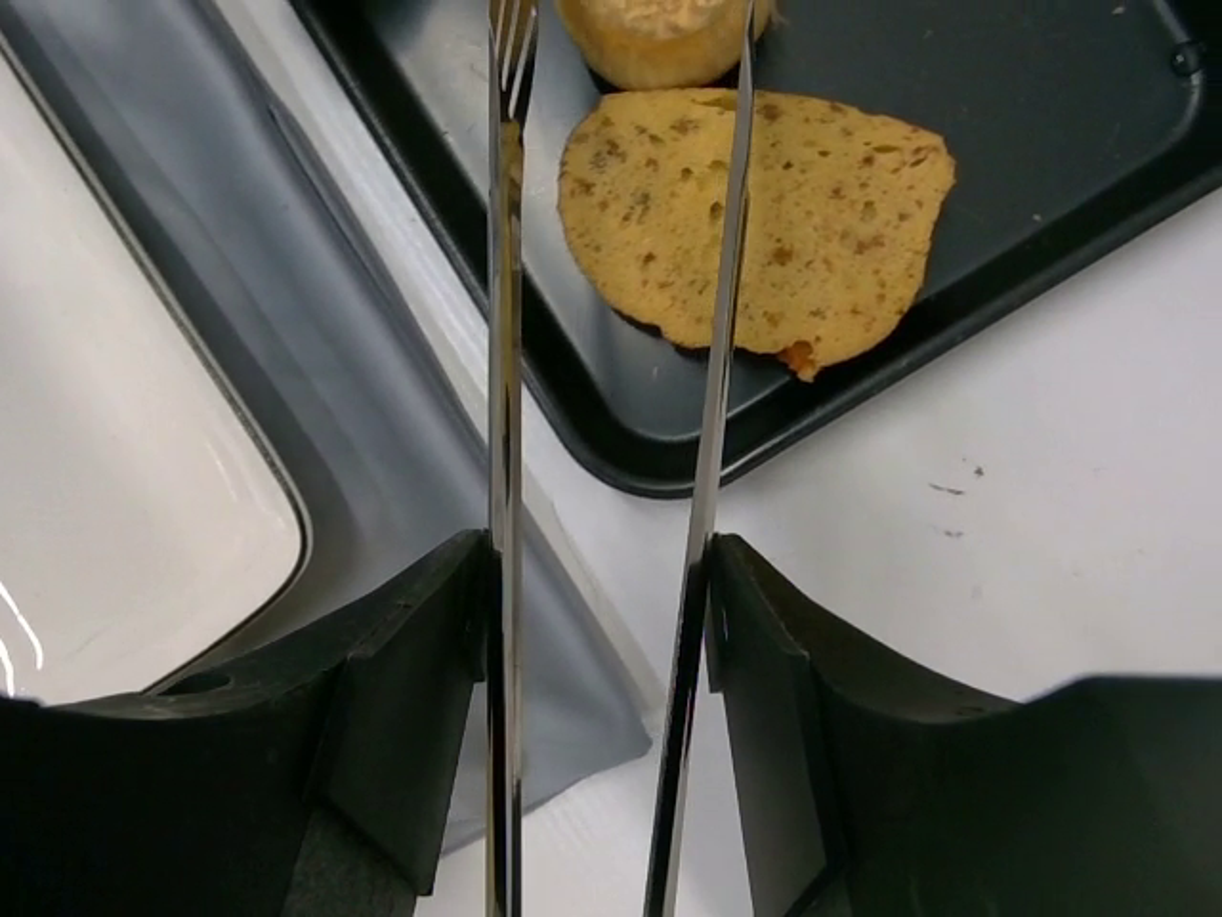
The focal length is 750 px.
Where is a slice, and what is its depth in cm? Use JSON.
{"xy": [638, 42], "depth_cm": 20.9}
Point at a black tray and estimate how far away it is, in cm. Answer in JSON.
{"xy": [1075, 109], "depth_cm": 23.0}
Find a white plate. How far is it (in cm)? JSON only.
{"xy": [149, 524], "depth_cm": 24.9}
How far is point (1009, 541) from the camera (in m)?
0.242
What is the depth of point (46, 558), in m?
0.255
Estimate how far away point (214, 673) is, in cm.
8.0
